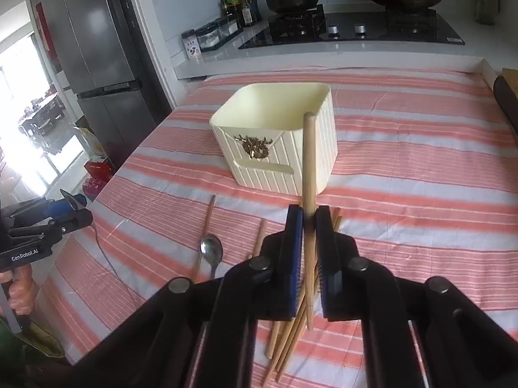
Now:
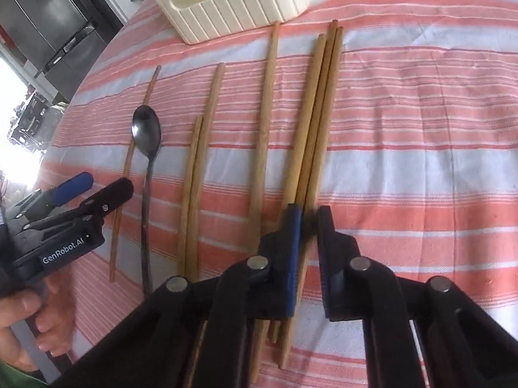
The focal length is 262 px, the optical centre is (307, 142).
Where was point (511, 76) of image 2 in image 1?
[428, 266]
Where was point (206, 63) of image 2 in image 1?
[254, 213]
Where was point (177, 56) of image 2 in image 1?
[229, 191]
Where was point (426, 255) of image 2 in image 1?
[351, 346]
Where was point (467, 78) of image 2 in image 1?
[400, 265]
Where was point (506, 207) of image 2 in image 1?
hidden
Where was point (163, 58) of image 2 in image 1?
[218, 187]
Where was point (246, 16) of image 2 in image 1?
[283, 187]
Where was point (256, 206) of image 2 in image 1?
hidden
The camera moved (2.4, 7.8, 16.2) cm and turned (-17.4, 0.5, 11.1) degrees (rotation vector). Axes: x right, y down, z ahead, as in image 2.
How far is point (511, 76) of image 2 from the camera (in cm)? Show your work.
Same point in image 1: (428, 266)
Lens distortion: too large to triangulate
Depth ≈ 13.4 cm
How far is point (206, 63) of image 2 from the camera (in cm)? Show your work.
Same point in image 1: (254, 213)
Lens distortion: too large to triangulate
Depth ≈ 23.0 cm
